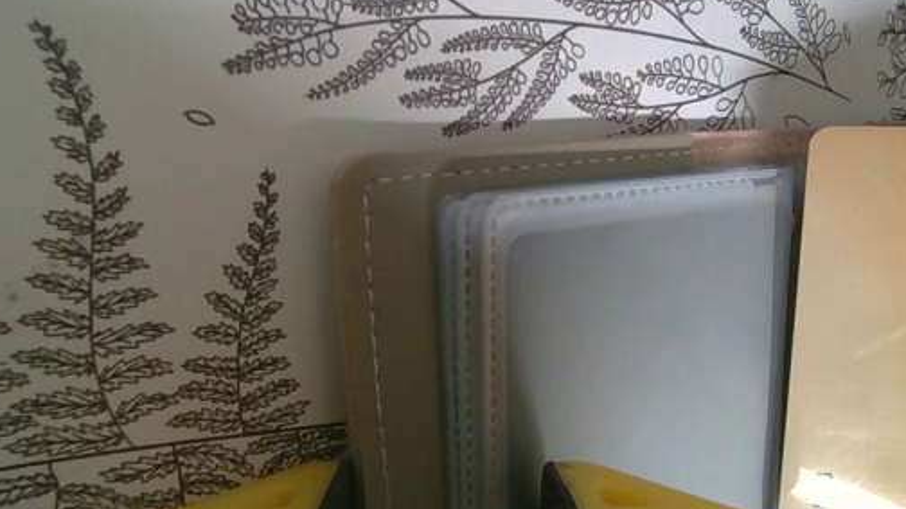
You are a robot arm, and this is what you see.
### To tow the flat grey folding card holder at (630, 326) toward the nearer side edge of the picture, do you pull it right?
Yes.

### Poking the thin beige plastic card at (899, 346) so it moves away from the image's vertical centre line: right or left side?
Left.

